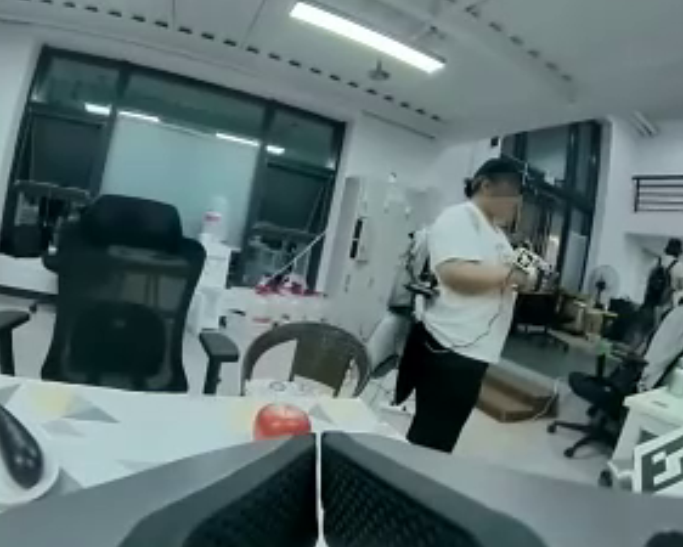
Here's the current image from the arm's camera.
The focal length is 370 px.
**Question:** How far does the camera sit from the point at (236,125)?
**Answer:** 3.85 m.

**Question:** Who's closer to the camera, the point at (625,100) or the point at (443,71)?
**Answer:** The point at (625,100).

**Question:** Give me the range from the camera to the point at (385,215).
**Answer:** 3.90 m.

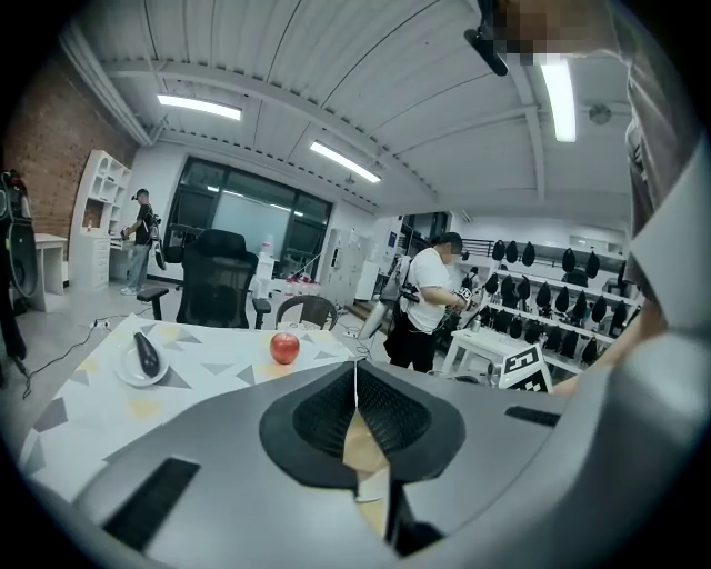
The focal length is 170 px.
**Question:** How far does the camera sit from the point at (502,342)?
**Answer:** 0.98 m.

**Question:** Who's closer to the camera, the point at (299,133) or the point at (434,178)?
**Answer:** The point at (299,133).

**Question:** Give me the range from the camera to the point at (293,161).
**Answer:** 2.95 m.

